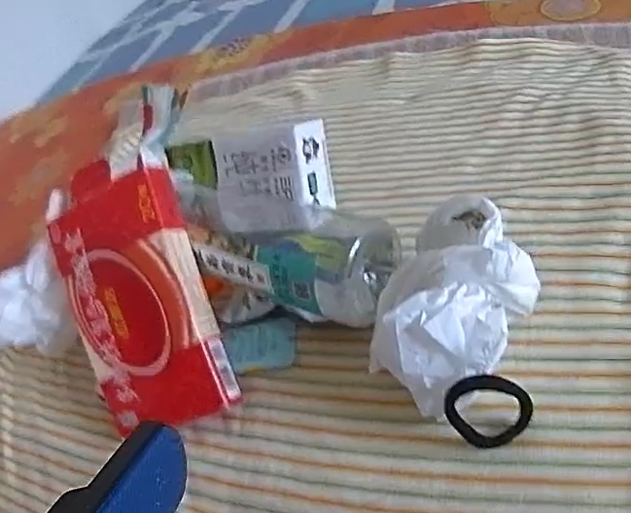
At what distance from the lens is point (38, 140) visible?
2.640ft

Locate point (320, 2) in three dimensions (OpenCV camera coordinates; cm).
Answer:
(-0.4, -35.9, 80.1)

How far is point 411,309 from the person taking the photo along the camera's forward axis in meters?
0.250

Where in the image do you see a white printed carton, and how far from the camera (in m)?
[271, 179], 0.365 m

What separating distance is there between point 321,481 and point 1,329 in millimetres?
210

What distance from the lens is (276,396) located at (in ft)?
1.036

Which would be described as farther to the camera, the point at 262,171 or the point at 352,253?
the point at 262,171

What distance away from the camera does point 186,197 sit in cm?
37.0

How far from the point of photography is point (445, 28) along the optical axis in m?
0.560

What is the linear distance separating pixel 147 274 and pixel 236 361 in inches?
2.74

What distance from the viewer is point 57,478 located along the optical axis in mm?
339

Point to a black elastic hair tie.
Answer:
(487, 410)

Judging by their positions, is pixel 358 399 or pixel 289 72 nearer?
pixel 358 399

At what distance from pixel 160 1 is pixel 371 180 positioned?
1.024 m

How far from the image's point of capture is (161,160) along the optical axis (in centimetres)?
33.2

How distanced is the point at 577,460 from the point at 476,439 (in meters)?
0.046

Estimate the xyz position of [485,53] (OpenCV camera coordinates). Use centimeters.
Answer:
(13.7, -17.1, 46.4)

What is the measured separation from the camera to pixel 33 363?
41.8cm

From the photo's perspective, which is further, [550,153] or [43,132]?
[43,132]

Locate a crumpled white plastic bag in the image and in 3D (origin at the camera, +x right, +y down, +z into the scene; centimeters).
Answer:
(451, 315), at (5.5, 2.4, 24.0)
